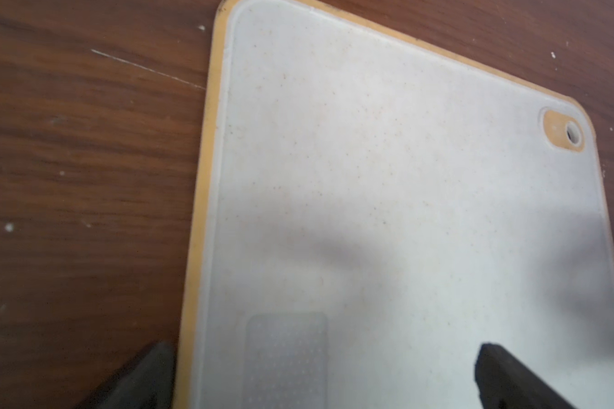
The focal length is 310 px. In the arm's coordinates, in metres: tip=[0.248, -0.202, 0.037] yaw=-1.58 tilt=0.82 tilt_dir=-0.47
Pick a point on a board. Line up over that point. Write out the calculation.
Board: at (401, 233)
Going straight down, the gripper lands at: (302, 330)
Offset right in the image ≈ 0.047 m
Offset up in the image ≈ 0.033 m
Image right, in the arm's axes = (cos(yaw), sin(yaw)) = (cos(-1.58), sin(-1.58)) = (-0.009, -1.000)
Image up, in the arm's axes = (-sin(yaw), cos(yaw)) = (1.000, -0.009)
Move = offset right × image right + offset up × image up = 0.047 × (-0.009, -1.000) + 0.033 × (1.000, -0.009) = (0.033, -0.047) m
New position = tip + move = (0.248, -0.202) + (0.033, -0.047) = (0.281, -0.249) m
Length of the move = √(0.033² + (-0.047)²) = 0.057 m
Lined up already (within 0.02 m)? 0.057 ≥ 0.02, so no
